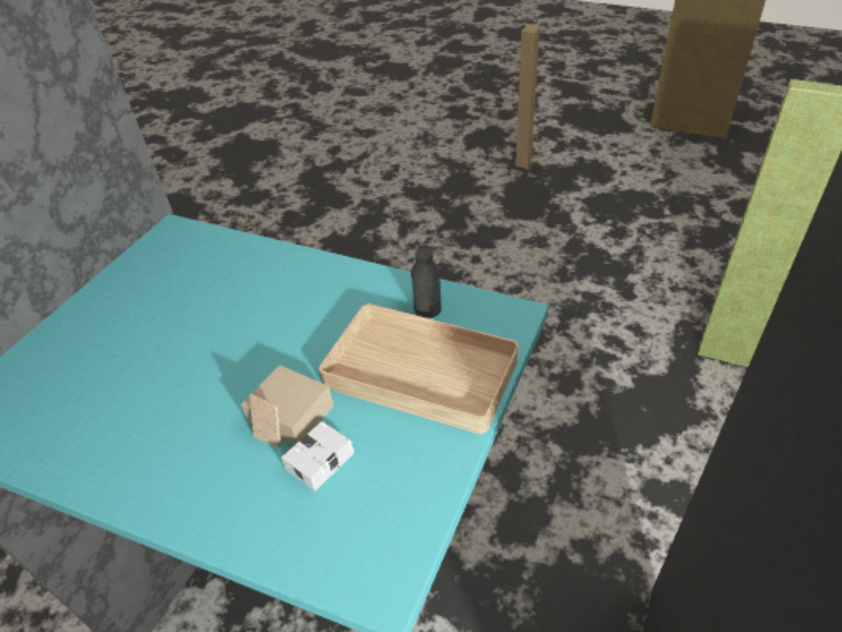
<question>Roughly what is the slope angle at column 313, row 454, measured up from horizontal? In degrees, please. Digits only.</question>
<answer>0</answer>
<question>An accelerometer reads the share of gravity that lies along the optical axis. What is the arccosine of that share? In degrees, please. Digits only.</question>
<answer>47</answer>
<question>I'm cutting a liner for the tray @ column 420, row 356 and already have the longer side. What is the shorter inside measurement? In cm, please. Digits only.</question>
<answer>16.4</answer>
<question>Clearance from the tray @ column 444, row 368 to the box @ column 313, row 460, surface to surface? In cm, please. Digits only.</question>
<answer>8.1</answer>
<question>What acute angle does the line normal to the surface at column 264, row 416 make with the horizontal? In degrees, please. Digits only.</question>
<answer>14</answer>
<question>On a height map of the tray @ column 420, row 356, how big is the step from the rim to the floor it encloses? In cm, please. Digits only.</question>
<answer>3.5</answer>
